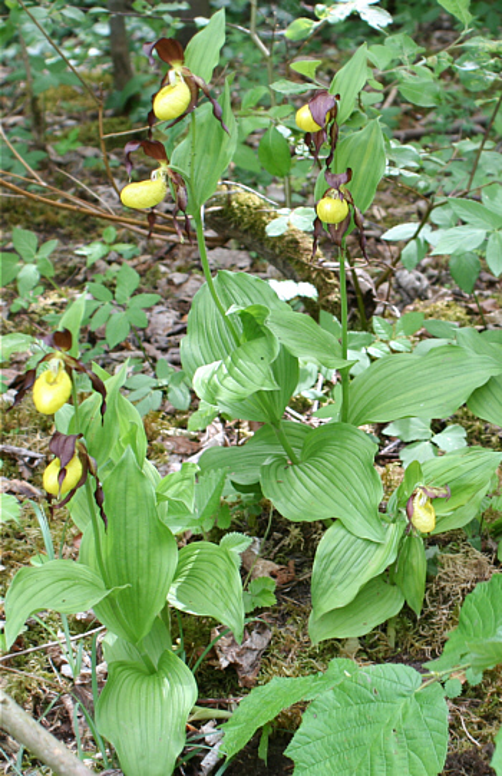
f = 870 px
camera depth of the moss-covered log - 104.7 cm
distance from the plant stem near (343, 333) to the moss-covered log near (273, 250) - 34.9 cm
depth of the orchid flower stem near (201, 240) - 69.2 cm
